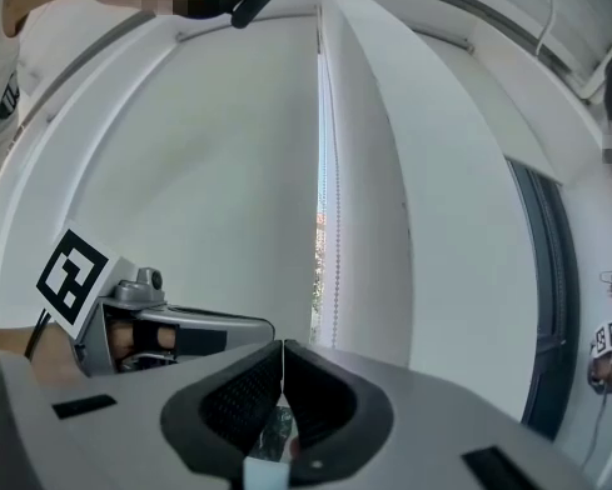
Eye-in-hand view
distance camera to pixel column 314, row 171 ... 12.2 inches.
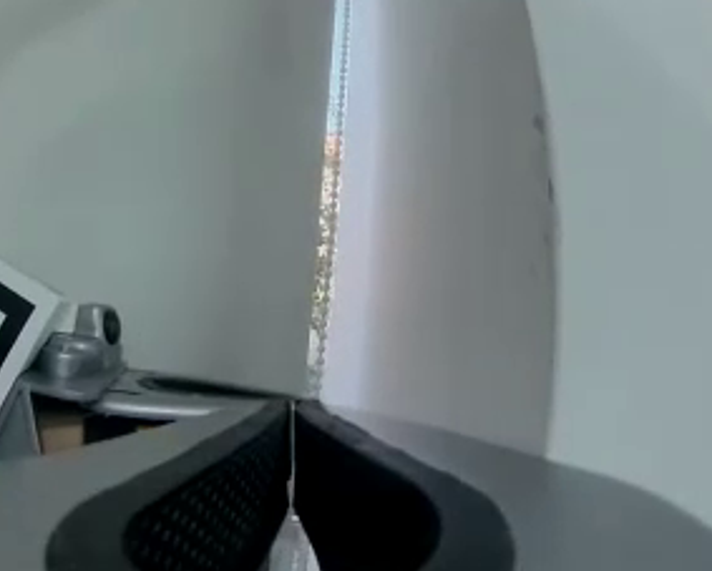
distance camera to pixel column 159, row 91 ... 9.6 inches.
